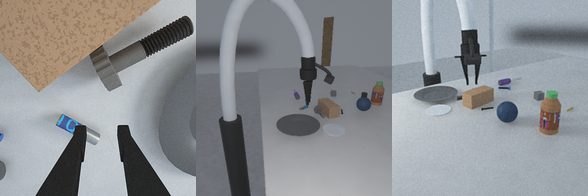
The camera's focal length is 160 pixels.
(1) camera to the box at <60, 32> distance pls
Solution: About 0.094m.
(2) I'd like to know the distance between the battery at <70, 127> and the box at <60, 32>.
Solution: About 0.103m.
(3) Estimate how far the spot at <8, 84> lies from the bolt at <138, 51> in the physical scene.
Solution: About 0.133m.
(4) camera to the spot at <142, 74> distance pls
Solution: About 0.157m.
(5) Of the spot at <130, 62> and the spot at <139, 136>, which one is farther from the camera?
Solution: The spot at <139, 136>.
